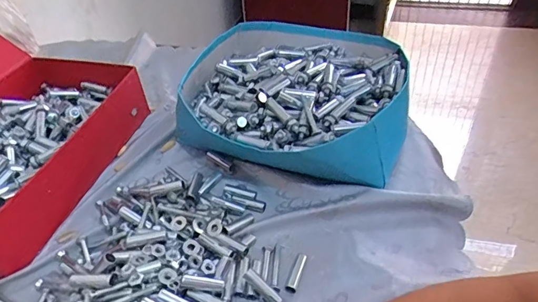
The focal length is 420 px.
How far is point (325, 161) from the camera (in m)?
0.517
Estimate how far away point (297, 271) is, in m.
0.404
